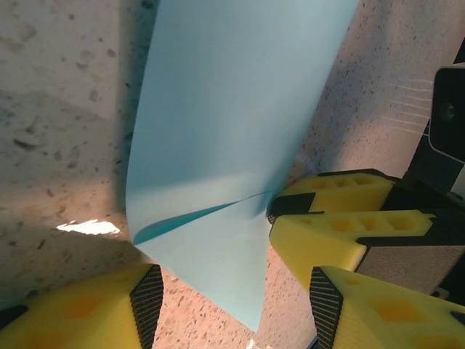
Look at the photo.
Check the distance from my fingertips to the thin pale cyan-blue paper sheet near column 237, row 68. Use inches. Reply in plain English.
The gap from the gripper tips to the thin pale cyan-blue paper sheet near column 237, row 68 is around 2.7in.
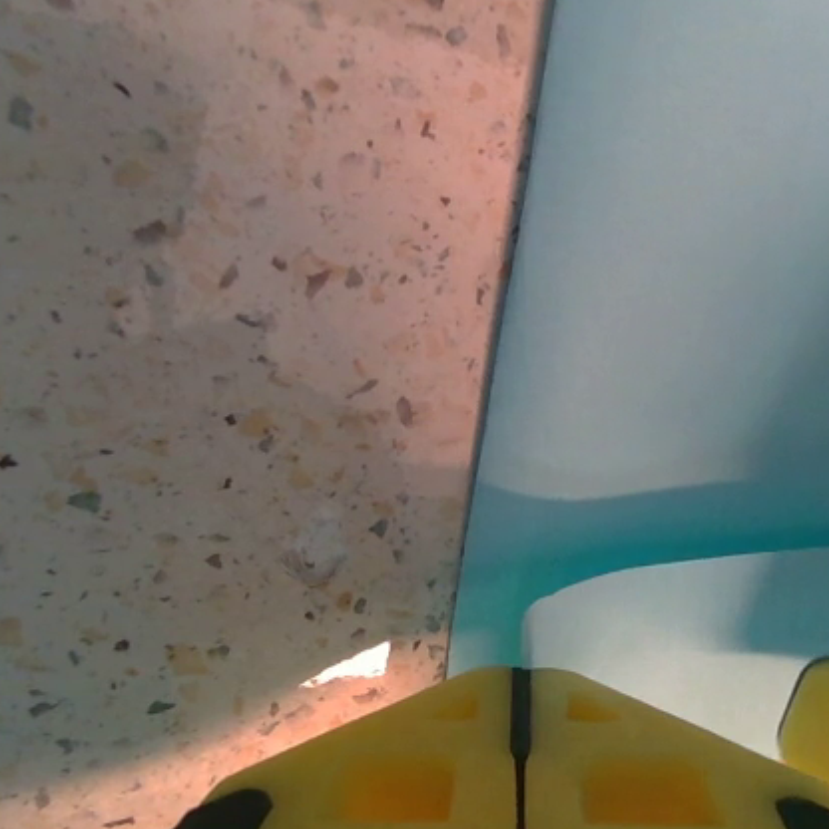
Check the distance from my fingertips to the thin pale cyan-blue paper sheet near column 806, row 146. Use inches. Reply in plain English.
The gap from the gripper tips to the thin pale cyan-blue paper sheet near column 806, row 146 is around 3.4in.
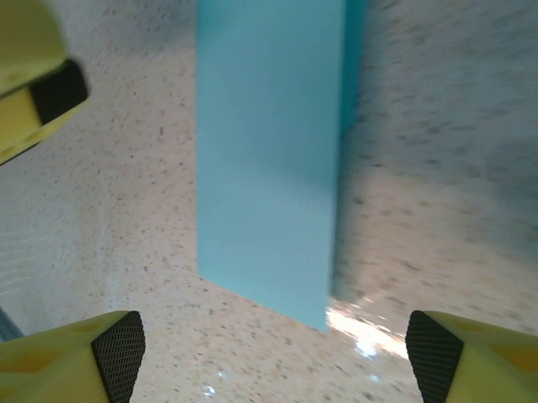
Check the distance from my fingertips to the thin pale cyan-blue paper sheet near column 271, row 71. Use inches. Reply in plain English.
The gap from the gripper tips to the thin pale cyan-blue paper sheet near column 271, row 71 is around 4.8in.
